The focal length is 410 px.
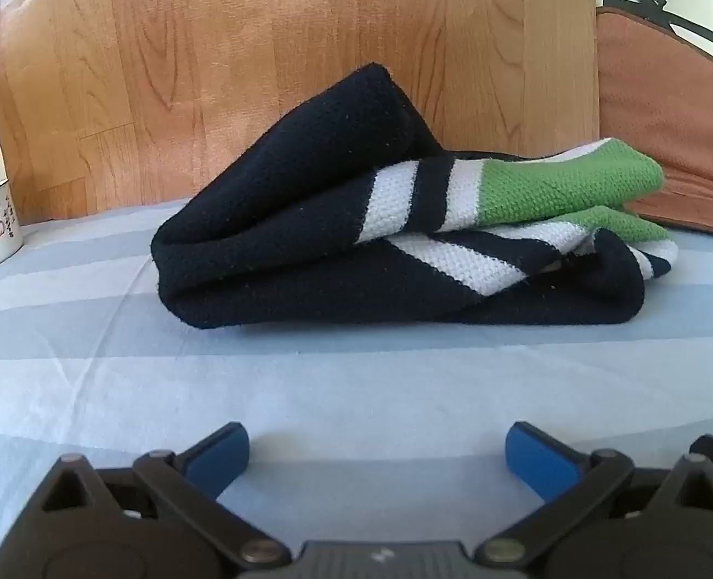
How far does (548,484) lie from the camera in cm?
10.1

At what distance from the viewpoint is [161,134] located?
1.347 feet

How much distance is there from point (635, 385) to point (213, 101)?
1.497ft

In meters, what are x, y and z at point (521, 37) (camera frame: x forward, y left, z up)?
(0.372, -0.177, 0.289)

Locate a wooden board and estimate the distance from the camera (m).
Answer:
[285,67], 0.390 m

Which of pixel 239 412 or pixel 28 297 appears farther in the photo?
pixel 28 297

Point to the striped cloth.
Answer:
(317, 373)

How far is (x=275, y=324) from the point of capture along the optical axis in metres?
0.229

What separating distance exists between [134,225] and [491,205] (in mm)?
349

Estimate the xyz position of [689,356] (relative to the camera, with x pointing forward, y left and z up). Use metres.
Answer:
(0.187, -0.201, -0.035)

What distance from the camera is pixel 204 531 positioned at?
0.199 ft

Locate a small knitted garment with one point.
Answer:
(350, 242)

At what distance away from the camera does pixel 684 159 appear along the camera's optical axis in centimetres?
42.4

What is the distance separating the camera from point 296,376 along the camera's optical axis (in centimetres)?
19.5

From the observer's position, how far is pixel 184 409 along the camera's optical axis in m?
0.178

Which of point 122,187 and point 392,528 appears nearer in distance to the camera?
point 392,528

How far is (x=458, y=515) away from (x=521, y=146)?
42.9 centimetres

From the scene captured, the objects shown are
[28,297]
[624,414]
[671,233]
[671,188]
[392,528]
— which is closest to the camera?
[392,528]

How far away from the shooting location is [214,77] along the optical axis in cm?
38.7

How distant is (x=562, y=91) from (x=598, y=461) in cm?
45.9
